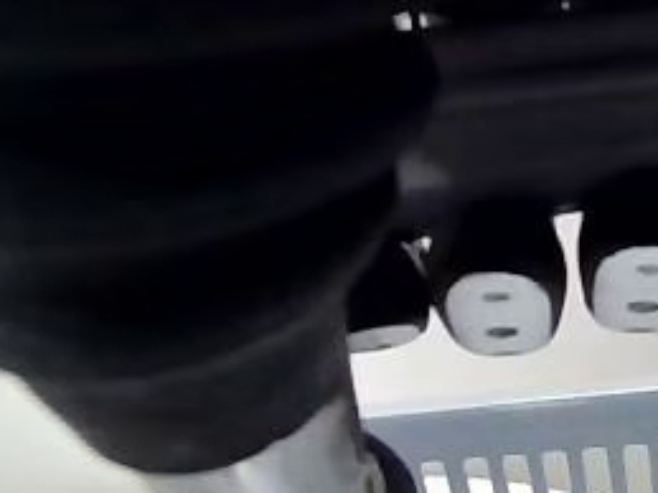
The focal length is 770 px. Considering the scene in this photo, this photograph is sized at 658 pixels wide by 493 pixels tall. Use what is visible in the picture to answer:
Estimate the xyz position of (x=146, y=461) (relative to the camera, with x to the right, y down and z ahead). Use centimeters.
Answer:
(-1.7, 2.1, 7.6)

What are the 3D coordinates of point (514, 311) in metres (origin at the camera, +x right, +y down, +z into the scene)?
(0.023, 0.008, 0.095)

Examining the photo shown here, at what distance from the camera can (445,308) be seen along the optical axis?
97 millimetres

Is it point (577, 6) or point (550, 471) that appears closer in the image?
point (577, 6)

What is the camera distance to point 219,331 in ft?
0.214

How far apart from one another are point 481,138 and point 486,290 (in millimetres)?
18

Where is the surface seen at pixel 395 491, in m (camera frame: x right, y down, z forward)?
(0.010, 0.037, 0.113)

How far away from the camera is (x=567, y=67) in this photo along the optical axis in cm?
8.1

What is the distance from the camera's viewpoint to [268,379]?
7.1cm

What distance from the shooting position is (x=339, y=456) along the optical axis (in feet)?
0.284

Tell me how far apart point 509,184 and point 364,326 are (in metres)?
0.026

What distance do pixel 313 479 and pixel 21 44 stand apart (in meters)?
0.052

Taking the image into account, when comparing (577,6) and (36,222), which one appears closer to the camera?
(36,222)

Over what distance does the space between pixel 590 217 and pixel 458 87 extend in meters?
0.023

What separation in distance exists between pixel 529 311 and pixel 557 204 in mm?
14

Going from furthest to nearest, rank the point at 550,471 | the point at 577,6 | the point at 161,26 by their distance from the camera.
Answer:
the point at 550,471, the point at 577,6, the point at 161,26

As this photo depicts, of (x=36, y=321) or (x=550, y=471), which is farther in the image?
(x=550, y=471)

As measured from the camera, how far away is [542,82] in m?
0.082

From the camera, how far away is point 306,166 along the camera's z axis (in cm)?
6.1

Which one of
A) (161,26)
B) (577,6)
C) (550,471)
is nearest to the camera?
(161,26)

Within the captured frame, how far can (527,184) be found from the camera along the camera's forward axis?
92 mm

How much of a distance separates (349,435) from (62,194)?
0.141 feet

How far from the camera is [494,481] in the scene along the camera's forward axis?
263 millimetres
